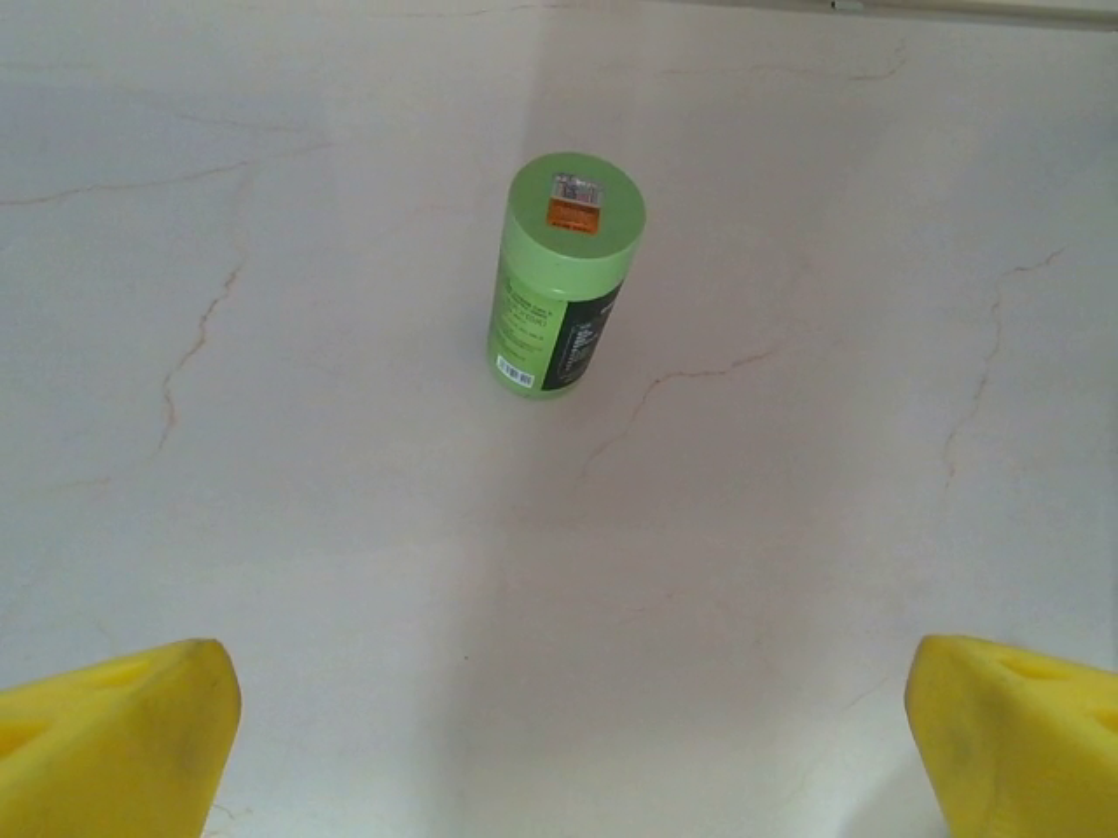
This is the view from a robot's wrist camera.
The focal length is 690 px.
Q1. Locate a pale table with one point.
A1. (x=839, y=350)

